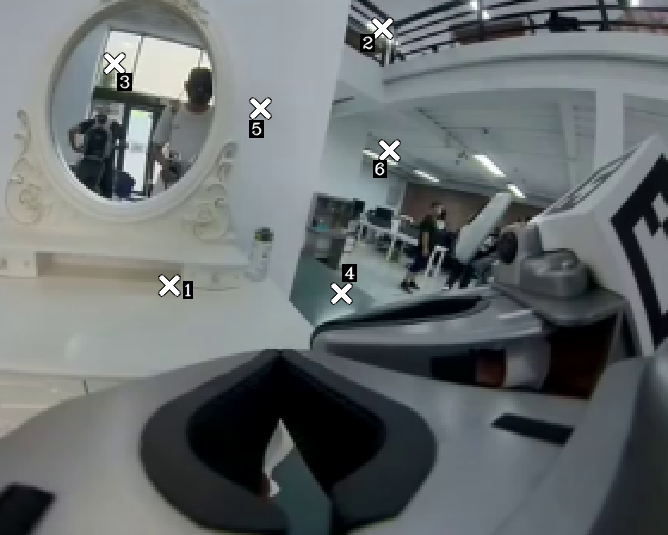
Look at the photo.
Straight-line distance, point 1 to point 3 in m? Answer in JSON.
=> {"answer_m": 0.63}
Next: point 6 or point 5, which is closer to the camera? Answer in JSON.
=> {"answer": "point 5"}
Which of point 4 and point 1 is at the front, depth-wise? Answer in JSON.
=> {"answer": "point 1"}
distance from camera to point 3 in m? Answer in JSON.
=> {"answer_m": 0.32}
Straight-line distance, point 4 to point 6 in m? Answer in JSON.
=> {"answer_m": 3.43}
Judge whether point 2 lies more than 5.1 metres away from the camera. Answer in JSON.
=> {"answer": false}
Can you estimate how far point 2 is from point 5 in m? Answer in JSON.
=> {"answer_m": 3.37}
